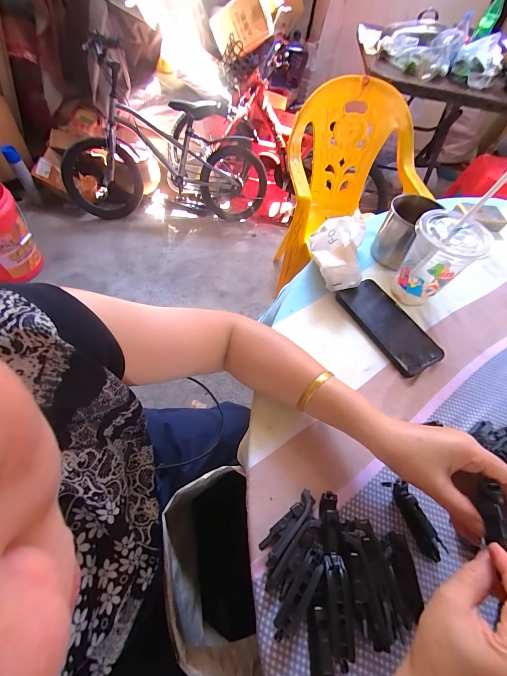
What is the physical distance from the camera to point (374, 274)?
1.599 ft

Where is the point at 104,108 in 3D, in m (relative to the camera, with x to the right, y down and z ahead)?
(-0.674, -1.040, 1.286)

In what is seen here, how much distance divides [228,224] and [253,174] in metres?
0.294

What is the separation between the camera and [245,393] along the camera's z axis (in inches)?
45.42

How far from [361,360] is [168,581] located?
421 mm

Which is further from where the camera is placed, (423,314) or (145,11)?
(145,11)

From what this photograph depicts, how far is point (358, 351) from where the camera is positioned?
40.3 cm

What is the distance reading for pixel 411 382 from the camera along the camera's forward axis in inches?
15.04

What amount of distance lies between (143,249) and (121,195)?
323 millimetres

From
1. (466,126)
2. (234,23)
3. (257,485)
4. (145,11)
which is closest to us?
(257,485)

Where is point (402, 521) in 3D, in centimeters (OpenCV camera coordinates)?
(15.6, 19.2, 29.8)

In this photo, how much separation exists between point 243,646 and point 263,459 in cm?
36.2

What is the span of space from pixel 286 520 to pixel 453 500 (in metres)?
0.149

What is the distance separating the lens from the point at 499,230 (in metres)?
0.572

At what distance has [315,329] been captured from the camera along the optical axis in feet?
1.376

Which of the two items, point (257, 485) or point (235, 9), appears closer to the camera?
point (257, 485)

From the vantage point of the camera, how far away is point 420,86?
122.6 centimetres

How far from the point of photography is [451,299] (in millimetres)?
464

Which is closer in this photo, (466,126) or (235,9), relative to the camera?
(235,9)

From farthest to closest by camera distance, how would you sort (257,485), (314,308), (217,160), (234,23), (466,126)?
(466,126)
(217,160)
(234,23)
(314,308)
(257,485)

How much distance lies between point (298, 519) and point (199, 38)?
1944 mm

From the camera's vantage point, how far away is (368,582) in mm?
247

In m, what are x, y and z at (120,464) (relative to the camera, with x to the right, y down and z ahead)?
(-0.141, 0.134, 0.302)
